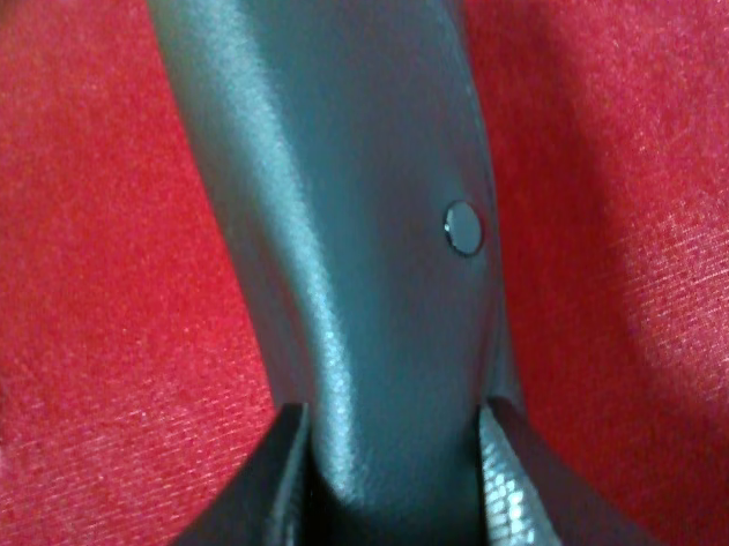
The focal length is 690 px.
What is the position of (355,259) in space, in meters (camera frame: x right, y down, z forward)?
(-0.001, -0.002, 0.105)

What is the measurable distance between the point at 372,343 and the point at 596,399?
115 mm

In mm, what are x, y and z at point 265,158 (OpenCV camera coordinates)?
(-15, -18, 107)

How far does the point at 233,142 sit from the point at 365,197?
0.91 inches

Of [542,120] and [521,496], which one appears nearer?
[521,496]

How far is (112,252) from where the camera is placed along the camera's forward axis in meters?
0.215

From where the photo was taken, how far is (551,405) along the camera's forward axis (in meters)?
0.197

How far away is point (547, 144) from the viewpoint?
20.5 cm

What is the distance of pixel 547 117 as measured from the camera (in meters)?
0.206

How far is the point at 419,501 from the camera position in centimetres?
10.4

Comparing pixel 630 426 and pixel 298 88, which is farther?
pixel 630 426

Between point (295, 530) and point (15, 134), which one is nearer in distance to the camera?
point (295, 530)

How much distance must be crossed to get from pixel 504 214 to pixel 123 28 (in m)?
0.133

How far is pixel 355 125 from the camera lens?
108mm

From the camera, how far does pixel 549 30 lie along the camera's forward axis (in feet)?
0.685

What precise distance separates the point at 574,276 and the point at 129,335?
0.133m

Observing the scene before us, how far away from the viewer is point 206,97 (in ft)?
0.370

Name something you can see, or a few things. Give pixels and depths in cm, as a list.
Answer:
- black pouch (342, 227): 10.5 cm
